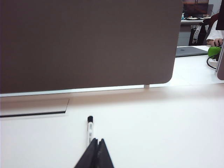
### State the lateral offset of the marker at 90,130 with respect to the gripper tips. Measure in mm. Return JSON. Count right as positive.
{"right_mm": -63}

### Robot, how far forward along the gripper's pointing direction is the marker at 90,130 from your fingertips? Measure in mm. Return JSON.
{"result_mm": 245}

